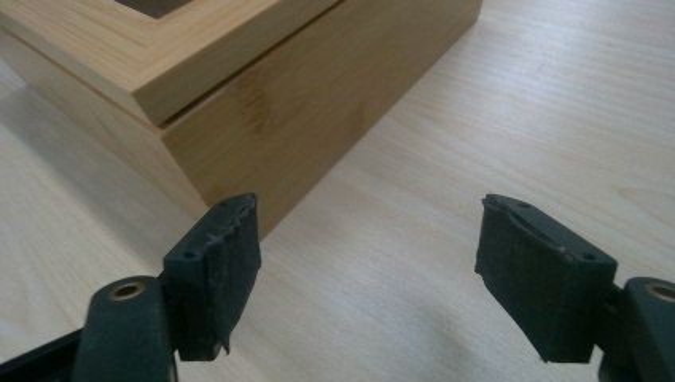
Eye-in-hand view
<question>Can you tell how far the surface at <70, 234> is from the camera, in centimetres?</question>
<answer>The depth is 16.6 centimetres.</answer>
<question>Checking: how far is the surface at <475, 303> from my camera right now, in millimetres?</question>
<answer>I'd say 133 millimetres.</answer>
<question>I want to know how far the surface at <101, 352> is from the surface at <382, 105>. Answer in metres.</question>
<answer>Straight line: 0.165 metres.</answer>
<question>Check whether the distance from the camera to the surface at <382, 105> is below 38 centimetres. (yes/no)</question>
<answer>Yes.</answer>
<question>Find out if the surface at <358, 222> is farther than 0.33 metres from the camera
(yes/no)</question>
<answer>No.</answer>
